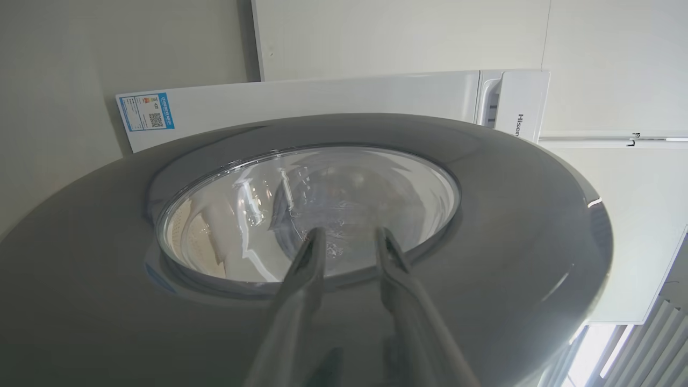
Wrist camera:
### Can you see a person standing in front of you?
No, nobody is there.

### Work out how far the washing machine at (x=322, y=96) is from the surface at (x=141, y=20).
~42.9 cm

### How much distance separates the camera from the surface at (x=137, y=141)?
~45.8 cm

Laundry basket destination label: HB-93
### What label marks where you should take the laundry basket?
HB-93

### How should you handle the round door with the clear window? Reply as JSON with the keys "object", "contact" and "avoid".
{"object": "round door with clear window", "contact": "push or pull gently on the grey rim", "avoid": "scratching or knocking the clear window with the fingertips"}

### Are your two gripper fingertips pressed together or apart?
Apart

